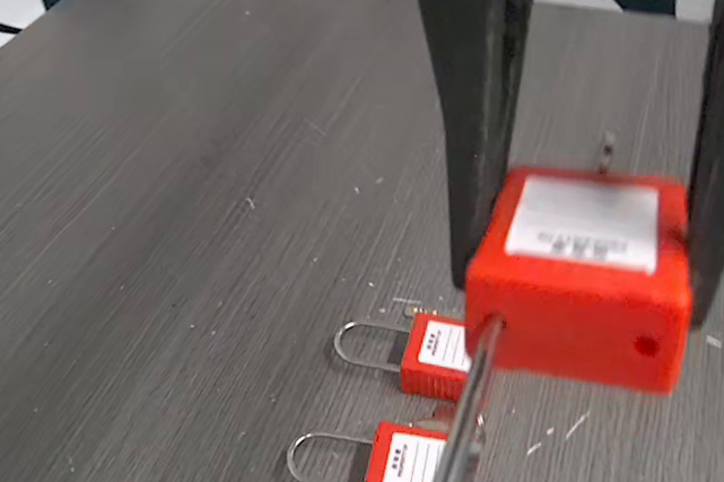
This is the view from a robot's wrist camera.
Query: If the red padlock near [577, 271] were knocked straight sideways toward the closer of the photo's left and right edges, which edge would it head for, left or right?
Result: Right.
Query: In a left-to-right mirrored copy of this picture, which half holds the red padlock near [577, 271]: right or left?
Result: Left.
